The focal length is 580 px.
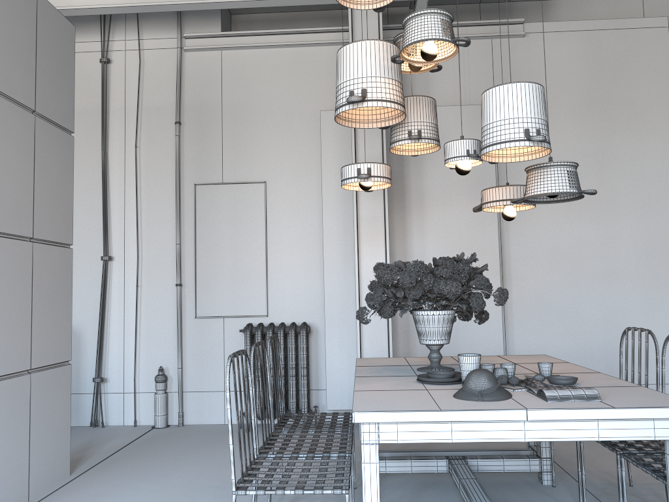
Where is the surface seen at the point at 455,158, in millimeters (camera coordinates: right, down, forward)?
(636, -487, 3055)

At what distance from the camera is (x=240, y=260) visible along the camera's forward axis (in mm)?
5701

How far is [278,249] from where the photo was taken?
5.70 m

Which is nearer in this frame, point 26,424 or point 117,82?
point 26,424

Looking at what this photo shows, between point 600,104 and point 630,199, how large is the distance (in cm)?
97

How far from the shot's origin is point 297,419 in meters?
3.52

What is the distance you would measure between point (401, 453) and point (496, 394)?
6.76 ft

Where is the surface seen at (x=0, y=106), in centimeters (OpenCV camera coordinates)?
(-194, -84, 336)

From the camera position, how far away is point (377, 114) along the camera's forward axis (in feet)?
11.6

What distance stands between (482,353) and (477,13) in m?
3.63

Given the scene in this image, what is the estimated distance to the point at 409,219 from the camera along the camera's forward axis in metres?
5.49

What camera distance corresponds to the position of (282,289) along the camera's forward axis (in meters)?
5.67

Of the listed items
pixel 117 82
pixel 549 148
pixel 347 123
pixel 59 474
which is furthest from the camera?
pixel 117 82

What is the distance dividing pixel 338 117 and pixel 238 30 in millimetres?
3526

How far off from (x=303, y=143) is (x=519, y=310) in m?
2.66

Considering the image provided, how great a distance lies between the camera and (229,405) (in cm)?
226

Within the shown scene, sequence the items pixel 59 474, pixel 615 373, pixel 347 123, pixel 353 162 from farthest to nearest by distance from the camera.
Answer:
1. pixel 615 373
2. pixel 353 162
3. pixel 59 474
4. pixel 347 123

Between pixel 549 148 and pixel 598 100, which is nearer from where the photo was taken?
pixel 549 148

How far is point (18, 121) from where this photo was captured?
3.54 metres

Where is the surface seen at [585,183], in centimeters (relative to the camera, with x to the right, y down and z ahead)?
(243, -65, 561)

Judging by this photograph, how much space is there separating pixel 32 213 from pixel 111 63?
112 inches

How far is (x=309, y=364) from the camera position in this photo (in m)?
5.60
